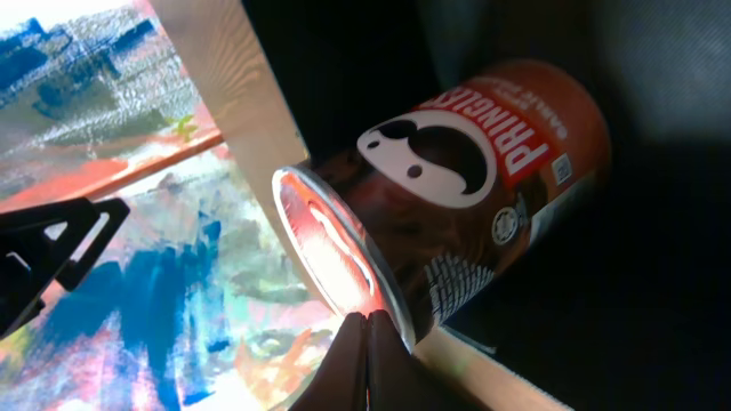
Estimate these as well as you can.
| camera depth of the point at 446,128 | 0.116 metres |
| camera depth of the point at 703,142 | 0.104 metres |
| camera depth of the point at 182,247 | 1.018 metres |
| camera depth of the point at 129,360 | 0.987 metres |
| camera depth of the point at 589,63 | 0.118 metres |
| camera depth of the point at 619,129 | 0.121 metres |
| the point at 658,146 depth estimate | 0.114 metres |
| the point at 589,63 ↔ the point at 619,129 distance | 0.024 metres |
